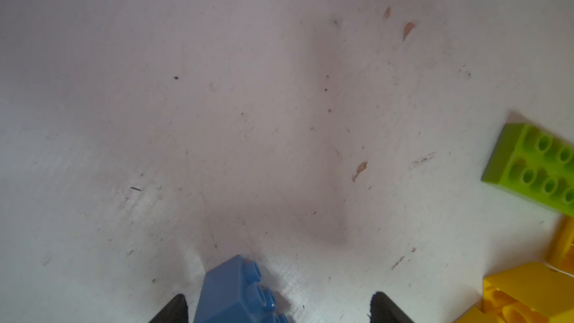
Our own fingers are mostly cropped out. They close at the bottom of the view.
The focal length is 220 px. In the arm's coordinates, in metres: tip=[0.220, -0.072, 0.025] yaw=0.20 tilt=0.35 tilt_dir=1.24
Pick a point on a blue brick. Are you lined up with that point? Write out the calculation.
Blue brick: at (242, 317)
Where the gripper would land: (274, 310)
Offset right in the picture ~ -0.013 m
Offset up in the picture ~ 0.006 m, ignoring height (the point only appears below the landing spot because of the viewpoint)
Picture right, in the arm's axes = (cos(yaw), sin(yaw)) = (cos(0.20), sin(0.20)) = (0.980, 0.199)
Picture up, in the arm's axes = (-sin(yaw), cos(yaw)) = (-0.199, 0.980)
Move = offset right * picture right + offset up * picture up = -0.013 * (0.980, 0.199) + 0.006 * (-0.199, 0.980) = (-0.014, 0.003) m
Target = tip + move = (0.220, -0.072) + (-0.014, 0.003) = (0.206, -0.069) m
Distance to move = sqrt((-0.014)**2 + 0.003**2) = 0.014 m
Lined up (within 0.02 m)? 0.014 < 0.02, so yes
